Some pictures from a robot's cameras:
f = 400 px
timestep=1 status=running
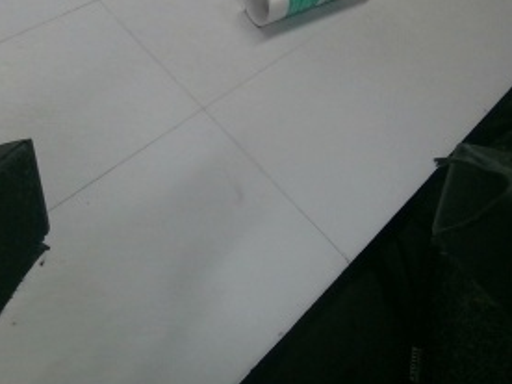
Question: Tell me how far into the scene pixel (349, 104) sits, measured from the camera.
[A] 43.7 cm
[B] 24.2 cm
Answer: B

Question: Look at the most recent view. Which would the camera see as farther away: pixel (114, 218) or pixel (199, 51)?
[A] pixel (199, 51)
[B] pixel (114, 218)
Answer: A

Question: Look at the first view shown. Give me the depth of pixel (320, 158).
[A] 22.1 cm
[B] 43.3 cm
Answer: A

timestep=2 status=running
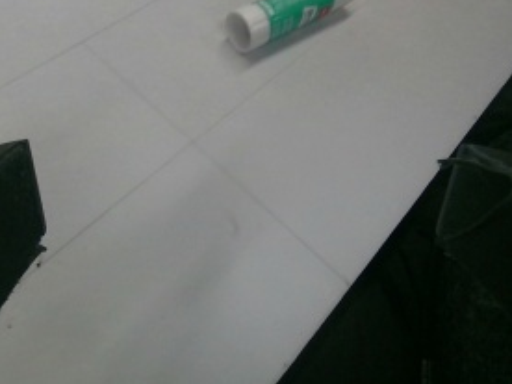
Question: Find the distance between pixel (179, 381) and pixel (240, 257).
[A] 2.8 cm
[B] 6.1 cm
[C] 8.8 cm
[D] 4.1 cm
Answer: B

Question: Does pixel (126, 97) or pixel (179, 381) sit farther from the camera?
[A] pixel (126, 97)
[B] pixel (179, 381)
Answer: A

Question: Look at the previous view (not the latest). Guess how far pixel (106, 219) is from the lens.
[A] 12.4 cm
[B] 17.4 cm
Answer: B

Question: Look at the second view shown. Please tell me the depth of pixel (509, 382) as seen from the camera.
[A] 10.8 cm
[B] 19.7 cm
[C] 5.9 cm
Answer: B

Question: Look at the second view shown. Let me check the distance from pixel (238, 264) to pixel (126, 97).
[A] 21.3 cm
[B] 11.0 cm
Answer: B

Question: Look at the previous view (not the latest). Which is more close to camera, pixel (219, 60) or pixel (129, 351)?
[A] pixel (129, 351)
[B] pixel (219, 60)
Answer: A

